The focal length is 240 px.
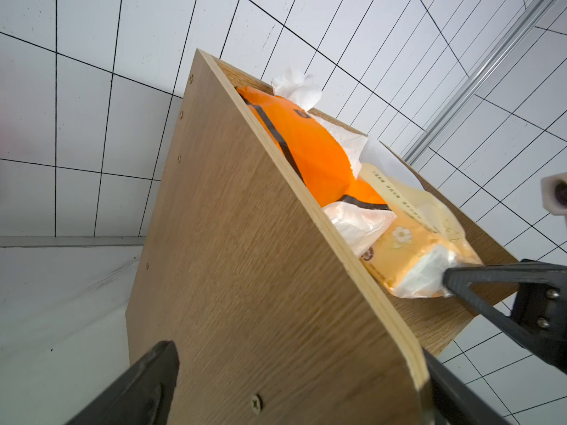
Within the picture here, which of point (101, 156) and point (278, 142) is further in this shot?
point (101, 156)

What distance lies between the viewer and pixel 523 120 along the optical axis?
2.048ft

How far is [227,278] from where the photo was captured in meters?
0.145

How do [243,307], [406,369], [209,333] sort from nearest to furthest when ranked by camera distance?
[406,369] → [243,307] → [209,333]

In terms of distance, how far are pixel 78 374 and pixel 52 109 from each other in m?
0.340

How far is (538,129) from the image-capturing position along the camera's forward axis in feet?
1.977

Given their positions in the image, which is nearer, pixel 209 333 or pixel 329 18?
pixel 209 333

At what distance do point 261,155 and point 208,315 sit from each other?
0.110m

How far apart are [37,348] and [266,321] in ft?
1.292

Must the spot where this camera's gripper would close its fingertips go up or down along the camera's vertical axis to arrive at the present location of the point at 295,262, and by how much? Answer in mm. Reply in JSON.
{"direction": "up", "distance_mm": 30}

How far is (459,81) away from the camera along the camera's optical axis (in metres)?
0.684

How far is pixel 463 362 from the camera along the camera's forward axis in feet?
2.188

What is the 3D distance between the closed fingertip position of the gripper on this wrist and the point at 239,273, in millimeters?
49

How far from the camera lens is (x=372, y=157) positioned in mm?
312

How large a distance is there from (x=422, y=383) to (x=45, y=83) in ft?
1.496

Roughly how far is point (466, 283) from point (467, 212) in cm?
62.7

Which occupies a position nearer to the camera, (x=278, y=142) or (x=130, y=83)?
(x=278, y=142)

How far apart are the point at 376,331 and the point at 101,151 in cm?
45.7

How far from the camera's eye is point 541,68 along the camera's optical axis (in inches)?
23.89

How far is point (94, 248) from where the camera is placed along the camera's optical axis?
1.422 feet

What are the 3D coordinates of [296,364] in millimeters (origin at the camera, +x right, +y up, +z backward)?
(5, -60, -101)

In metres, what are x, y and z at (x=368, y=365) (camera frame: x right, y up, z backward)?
(0.027, -0.046, -0.078)

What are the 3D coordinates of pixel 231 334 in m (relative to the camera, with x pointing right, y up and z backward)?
(-0.031, -0.068, -0.140)

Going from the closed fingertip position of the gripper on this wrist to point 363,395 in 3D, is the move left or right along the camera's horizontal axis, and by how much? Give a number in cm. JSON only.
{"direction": "right", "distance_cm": 3.0}

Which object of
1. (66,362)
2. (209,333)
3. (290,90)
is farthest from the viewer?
(66,362)

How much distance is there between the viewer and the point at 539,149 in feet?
1.966

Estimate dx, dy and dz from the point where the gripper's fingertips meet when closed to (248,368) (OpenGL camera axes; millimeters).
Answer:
(-15, -27, -31)
